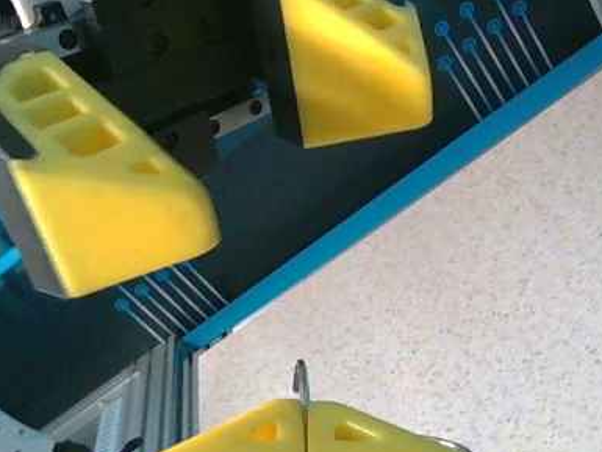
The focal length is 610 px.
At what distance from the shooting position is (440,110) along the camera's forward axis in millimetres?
786

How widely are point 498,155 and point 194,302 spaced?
448 millimetres

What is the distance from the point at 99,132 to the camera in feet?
0.421

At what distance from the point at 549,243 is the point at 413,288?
0.143 metres

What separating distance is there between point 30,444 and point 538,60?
0.714 metres

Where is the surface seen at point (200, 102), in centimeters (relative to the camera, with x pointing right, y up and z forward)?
(-3.3, 4.1, 20.1)

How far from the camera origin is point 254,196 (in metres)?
0.802

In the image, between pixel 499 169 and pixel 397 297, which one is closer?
pixel 397 297

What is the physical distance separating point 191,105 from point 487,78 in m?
0.655

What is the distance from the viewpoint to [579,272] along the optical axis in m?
0.520

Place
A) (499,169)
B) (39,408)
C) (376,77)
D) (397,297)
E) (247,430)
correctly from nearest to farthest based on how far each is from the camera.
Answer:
(247,430) < (376,77) < (397,297) < (499,169) < (39,408)

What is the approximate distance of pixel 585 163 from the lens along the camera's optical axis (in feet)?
1.996

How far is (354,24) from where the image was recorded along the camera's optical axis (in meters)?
0.164

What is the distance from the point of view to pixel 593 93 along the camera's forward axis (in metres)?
0.681

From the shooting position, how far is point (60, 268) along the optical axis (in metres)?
0.126

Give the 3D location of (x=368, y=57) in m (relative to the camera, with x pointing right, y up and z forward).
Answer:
(0.018, 0.046, 0.165)

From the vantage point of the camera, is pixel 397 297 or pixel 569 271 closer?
pixel 569 271
